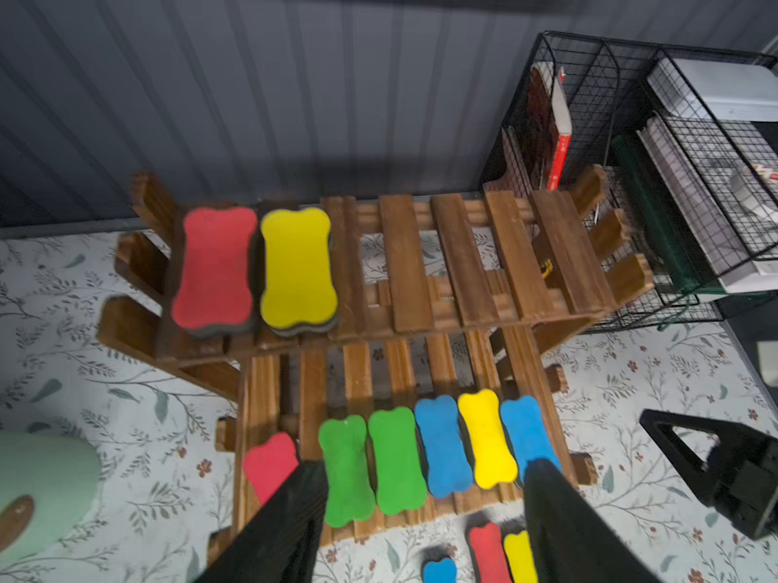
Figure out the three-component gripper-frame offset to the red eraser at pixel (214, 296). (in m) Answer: left: 0.107, up: 0.009 and forward: 0.089
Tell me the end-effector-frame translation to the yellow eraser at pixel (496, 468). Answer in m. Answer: right: 0.063, down: 0.156 and forward: 0.116
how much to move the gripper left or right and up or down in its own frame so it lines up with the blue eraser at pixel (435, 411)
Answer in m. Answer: right: 0.013 and down: 0.125
